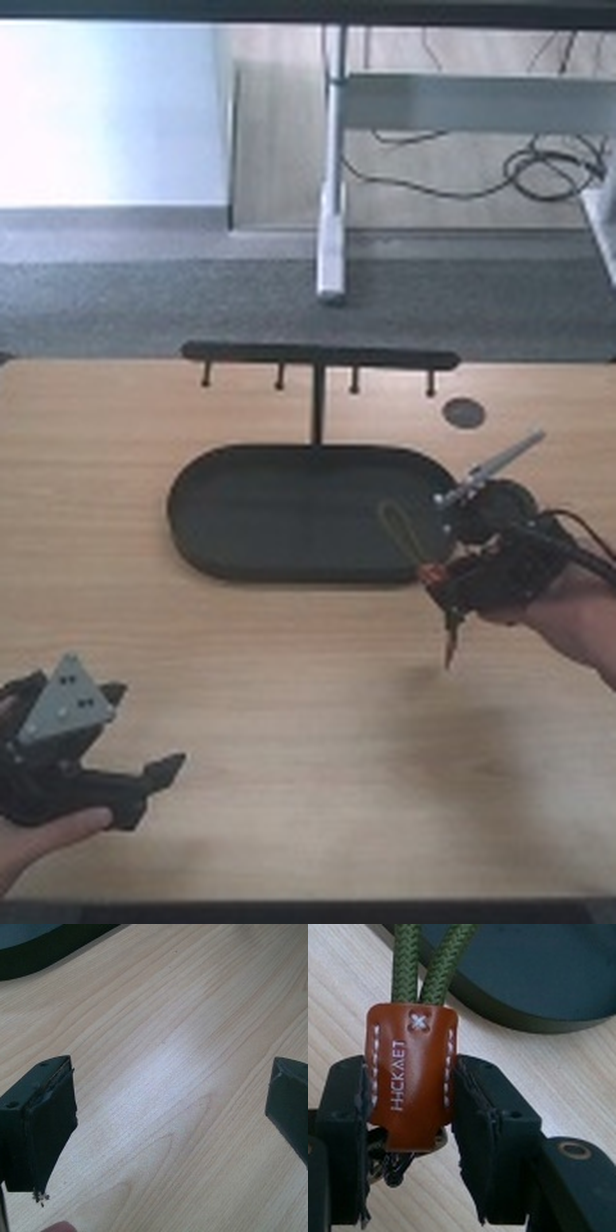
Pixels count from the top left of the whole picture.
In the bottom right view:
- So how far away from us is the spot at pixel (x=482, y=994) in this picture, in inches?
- 8.2in
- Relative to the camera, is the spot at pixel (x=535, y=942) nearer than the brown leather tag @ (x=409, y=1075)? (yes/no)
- no
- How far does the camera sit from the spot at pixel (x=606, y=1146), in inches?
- 9.2in
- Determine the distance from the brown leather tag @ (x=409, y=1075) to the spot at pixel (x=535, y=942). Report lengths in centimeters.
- 18.6cm
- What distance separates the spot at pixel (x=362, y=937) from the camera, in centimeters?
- 22.6cm
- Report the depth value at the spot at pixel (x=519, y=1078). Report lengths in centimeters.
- 23.0cm
